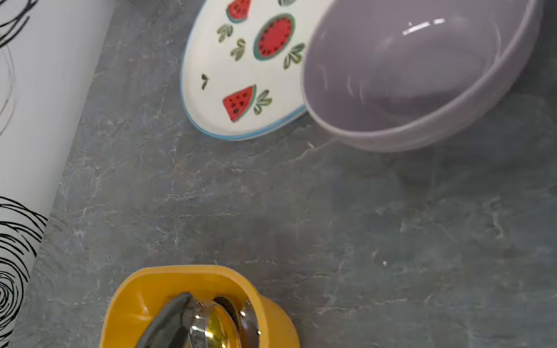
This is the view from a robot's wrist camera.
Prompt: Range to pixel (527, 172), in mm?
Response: 283

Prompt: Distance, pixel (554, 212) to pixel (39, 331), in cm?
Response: 52.9

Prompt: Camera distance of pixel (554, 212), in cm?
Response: 26.8

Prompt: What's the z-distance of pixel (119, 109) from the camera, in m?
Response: 0.551

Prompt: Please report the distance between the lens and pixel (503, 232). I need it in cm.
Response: 27.5

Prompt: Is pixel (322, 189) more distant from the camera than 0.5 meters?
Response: no

